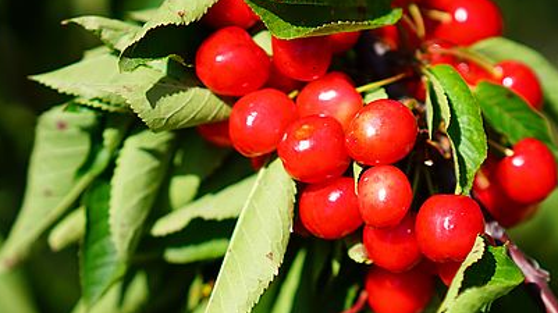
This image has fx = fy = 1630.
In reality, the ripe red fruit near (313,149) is 2 cm wide.
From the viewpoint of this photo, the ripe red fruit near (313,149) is 45 cm away.
